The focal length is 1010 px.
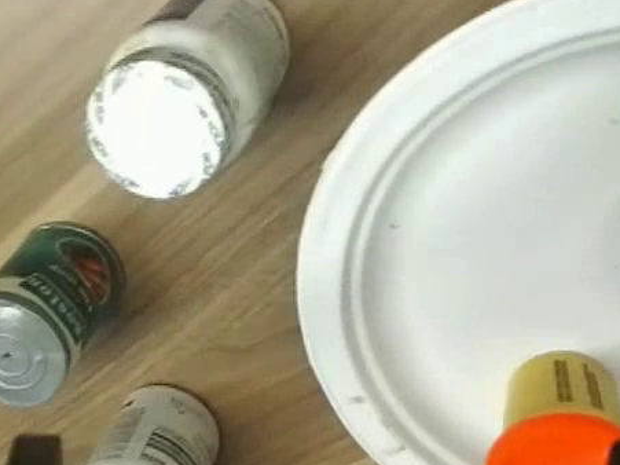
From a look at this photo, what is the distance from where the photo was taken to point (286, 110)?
35.6 centimetres

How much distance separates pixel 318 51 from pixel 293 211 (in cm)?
5.9

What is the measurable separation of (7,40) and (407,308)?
17.5 cm

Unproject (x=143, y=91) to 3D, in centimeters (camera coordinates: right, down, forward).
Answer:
(-4.5, -3.8, 27.0)

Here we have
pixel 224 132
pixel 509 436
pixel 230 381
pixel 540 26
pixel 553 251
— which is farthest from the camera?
pixel 230 381

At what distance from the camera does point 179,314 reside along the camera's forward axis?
0.40 m

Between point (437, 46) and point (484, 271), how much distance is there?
0.288 feet

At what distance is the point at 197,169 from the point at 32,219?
0.459 feet

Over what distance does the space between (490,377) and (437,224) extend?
2.57 inches

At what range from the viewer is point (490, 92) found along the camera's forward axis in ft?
1.10

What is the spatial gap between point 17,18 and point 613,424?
0.795 feet

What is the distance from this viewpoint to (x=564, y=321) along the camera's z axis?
0.37 m

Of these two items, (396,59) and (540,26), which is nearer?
(540,26)

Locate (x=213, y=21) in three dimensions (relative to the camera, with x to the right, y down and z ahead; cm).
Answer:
(-2.8, -6.0, 29.5)

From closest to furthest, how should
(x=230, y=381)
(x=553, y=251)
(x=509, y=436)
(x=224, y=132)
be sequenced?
(x=224, y=132), (x=509, y=436), (x=553, y=251), (x=230, y=381)

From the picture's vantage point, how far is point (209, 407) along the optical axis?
1.370ft

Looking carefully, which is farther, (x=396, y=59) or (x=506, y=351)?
(x=506, y=351)

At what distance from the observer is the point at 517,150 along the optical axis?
0.35 metres

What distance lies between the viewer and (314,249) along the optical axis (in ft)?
1.17

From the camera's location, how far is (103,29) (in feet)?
1.16

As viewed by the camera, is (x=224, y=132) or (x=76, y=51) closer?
(x=224, y=132)

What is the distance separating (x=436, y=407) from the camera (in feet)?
1.29

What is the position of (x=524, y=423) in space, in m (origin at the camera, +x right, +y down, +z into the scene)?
(0.068, 0.062, 0.337)
